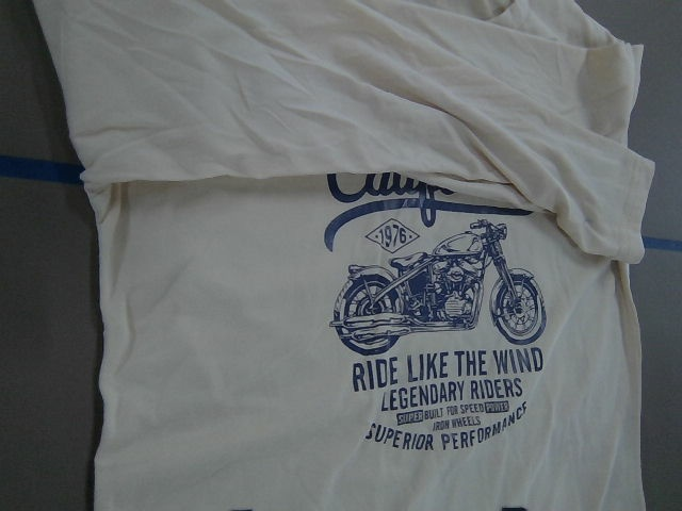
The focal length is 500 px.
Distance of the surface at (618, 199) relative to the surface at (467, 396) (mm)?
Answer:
214
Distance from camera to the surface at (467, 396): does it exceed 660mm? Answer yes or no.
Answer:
no
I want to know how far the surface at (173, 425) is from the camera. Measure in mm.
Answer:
251
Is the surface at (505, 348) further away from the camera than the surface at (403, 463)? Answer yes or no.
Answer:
yes
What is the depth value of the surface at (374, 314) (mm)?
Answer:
308
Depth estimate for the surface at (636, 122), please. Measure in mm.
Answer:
448
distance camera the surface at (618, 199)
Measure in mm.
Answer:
407
